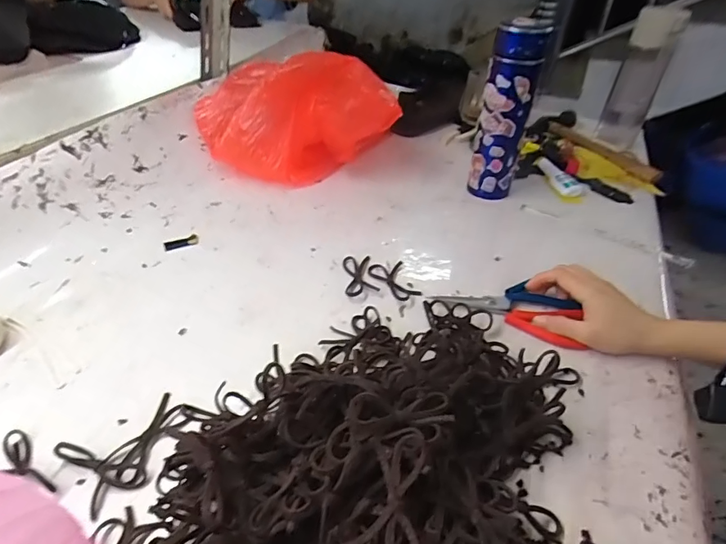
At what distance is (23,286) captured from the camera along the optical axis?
1.554 feet

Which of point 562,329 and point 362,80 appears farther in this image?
point 362,80

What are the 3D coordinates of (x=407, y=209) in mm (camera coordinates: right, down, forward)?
(61, -87, 605)

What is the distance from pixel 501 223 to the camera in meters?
0.601

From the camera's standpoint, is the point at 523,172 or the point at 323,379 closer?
the point at 323,379

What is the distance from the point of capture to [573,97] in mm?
1680

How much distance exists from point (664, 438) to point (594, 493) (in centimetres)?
9.0

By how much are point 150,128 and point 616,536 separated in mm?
729

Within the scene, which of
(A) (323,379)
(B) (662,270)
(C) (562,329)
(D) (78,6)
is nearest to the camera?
(A) (323,379)

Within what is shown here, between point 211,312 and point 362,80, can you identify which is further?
point 362,80

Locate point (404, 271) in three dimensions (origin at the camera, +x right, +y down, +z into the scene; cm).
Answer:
(4.8, -0.1, 50.6)

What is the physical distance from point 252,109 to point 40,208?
0.953ft

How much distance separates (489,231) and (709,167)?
125.3 cm

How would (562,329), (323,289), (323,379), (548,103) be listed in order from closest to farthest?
1. (323,379)
2. (562,329)
3. (323,289)
4. (548,103)

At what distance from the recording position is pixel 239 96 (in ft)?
2.204

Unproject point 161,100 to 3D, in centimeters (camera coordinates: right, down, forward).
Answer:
(-31.8, -27.1, 69.0)

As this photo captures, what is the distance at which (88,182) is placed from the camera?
1.867ft

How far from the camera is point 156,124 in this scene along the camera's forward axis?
2.197 feet

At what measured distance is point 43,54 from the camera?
77.3 cm

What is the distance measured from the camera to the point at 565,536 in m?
0.300

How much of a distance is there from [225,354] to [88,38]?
2.571ft

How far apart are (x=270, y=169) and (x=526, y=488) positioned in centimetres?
51.0

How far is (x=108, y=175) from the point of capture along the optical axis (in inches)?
23.26
